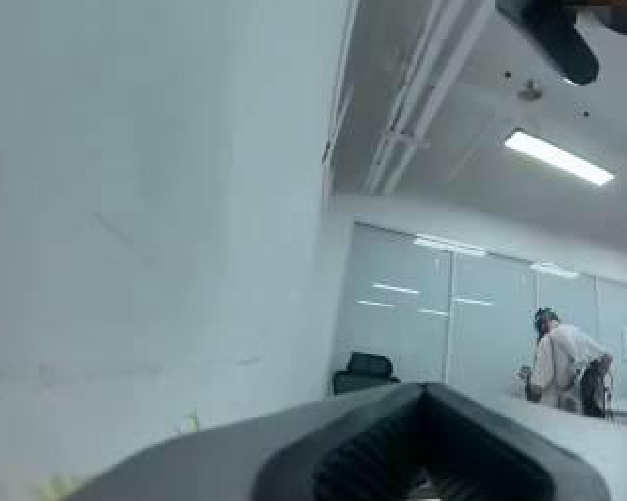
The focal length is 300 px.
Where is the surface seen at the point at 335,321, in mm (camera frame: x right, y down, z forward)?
(163, 589, 2474)

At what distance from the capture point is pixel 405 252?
8.868 feet

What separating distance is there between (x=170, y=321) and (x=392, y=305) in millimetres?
2403

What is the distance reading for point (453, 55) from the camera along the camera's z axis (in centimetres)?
130.0

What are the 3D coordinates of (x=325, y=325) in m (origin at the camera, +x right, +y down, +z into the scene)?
(0.081, 0.615, 2.462)

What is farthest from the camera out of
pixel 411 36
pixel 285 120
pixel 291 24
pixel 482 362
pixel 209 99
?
pixel 482 362

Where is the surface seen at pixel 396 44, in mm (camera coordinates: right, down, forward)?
(573, -1724, 2097)

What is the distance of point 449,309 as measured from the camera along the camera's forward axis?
2.53 m

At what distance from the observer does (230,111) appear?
1.256 feet

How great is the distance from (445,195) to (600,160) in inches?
73.85

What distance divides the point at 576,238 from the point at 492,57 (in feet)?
8.36

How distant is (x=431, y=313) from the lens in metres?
2.53

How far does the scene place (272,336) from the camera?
112.2 centimetres

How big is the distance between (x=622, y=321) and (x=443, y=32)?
402.1 centimetres

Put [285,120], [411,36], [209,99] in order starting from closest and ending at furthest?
[209,99]
[285,120]
[411,36]

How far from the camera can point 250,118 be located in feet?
1.51

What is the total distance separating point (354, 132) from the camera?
3.04 metres

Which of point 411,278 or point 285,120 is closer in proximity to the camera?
point 285,120

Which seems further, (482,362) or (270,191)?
(482,362)

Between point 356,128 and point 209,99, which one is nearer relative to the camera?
point 209,99

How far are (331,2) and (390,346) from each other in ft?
7.96

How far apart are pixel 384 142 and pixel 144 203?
2.11 meters

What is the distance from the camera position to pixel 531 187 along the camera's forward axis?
2829mm
